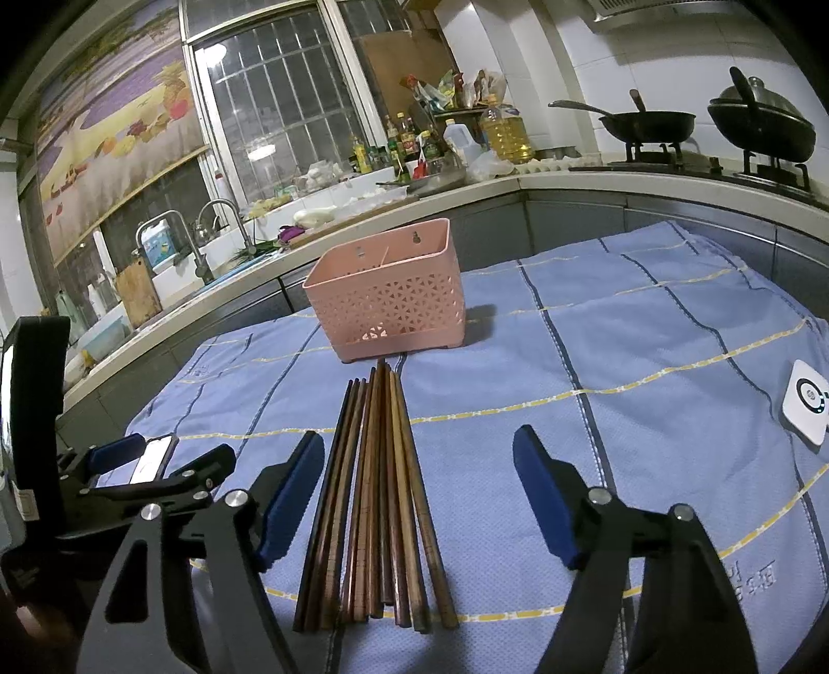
camera depth of the pink perforated utensil basket:
12 inches.
estimated width of the pink perforated utensil basket:
6 inches.
